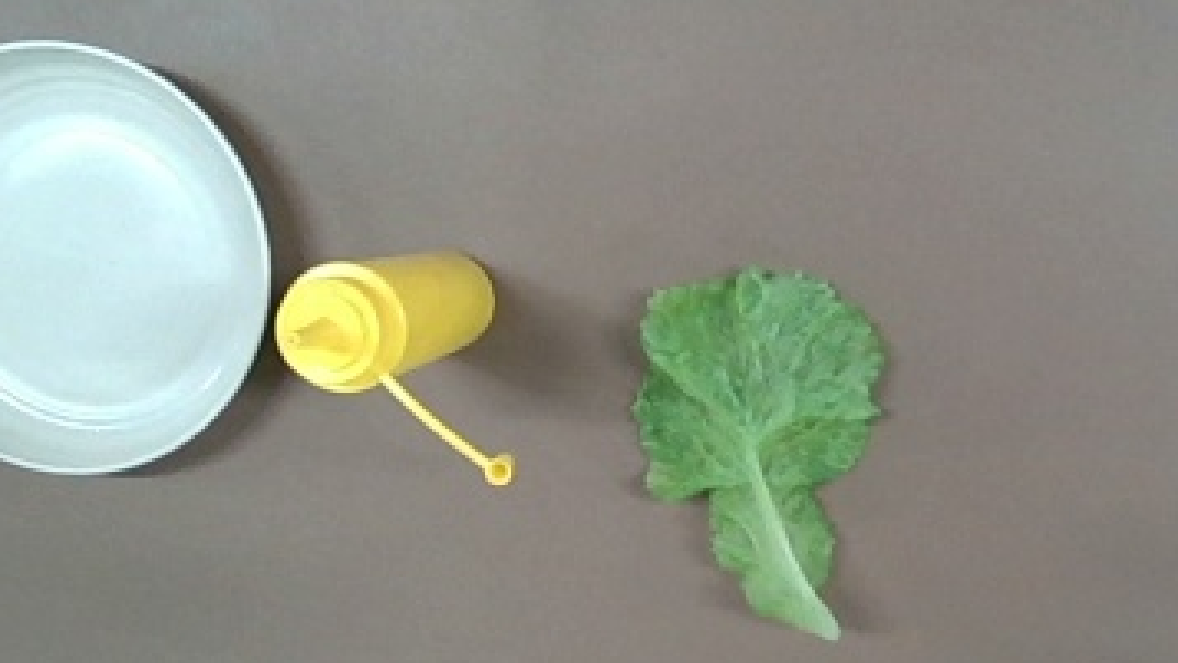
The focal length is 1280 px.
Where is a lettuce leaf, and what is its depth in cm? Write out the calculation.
Location: (753, 407)
Endpoints: (735, 573), (772, 275)
Size in the image = sqrt((772 - 735)^2 + (573 - 275)^2) = 300 px
Actual size ≈ 14.0 cm
Depth = focal length * actual size / size in the image = 1280 * 14.0 / 300 = 59.7 cm
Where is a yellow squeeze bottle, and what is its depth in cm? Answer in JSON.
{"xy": [358, 324], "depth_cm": 46.3}
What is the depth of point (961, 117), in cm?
58.3
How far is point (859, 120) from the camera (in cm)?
58.5
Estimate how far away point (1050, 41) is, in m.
0.576
